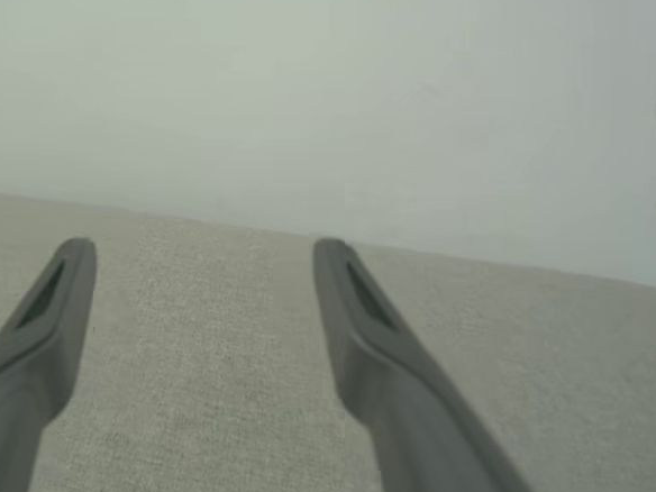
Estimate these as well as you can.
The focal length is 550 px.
For the log: distance between point (281, 82) and point (112, 144) in millimetres? -> 212 millimeters.
Point (145, 420) or point (112, 144): which one is nearer the camera? -> Point (145, 420).
Between point (433, 273) and point (244, 30), which is at greater depth? -> Point (244, 30).
Which is nearer in depth, point (281, 82) or point (152, 252)? -> Point (152, 252).
Distance from point (152, 252) to point (10, 161) in millimetres? -> 345 millimeters.
